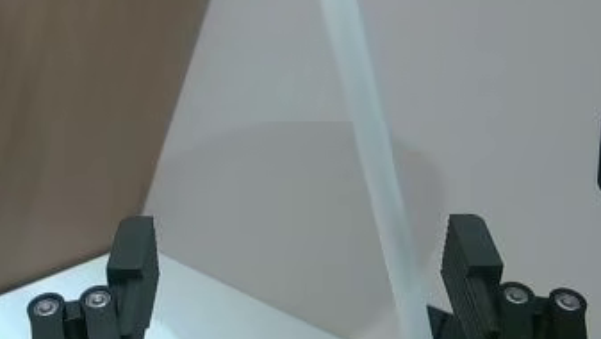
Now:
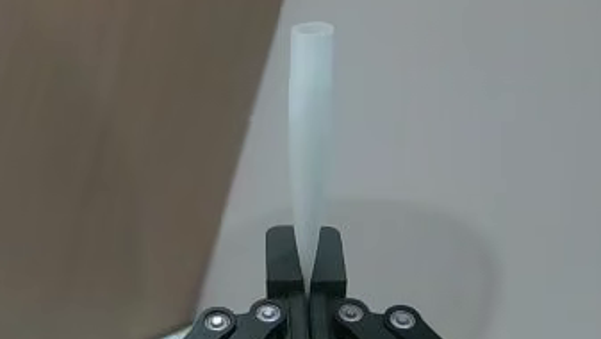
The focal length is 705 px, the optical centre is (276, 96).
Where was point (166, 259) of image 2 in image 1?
[108, 175]
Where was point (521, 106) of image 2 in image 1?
[475, 33]
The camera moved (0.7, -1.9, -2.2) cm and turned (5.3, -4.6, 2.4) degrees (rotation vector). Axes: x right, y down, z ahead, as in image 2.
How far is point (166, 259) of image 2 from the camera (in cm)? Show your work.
Same point in image 1: (108, 175)
Lens distortion: small
With the camera's turn undone = (108, 175) rotated by (-5.3, 4.6, -2.4) degrees = (170, 246)
Shift in y = 246 − 259 = -13 px
Pixels from centre = 246 − 96 = 150 px
Depth = (focal length × move down − pixels from centre × move ahead) ÷ shift = (705 × (-1.9) − 150 × (-2.2)) ÷ (-13) = (-1339.5 − (-330)) ÷ (-13) = -1009.5 ÷ (-13) = 77.7 cm
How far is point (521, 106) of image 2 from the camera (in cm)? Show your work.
Same point in image 1: (475, 33)
Lens distortion: small
With the camera's turn undone = (475, 33) rotated by (-5.3, 4.6, -2.4) degrees = (535, 88)
Shift in y = 88 − 106 = -18 px
Pixels from centre = 88 − 96 = -8 px
Depth = (focal length × move down − pixels from centre × move ahead) ÷ shift = (705 × (-1.9) − (-8) × (-2.2)) ÷ (-18) = (-1339.5 − 17.6) ÷ (-18) = -1357.1 ÷ (-18) = 75.4 cm
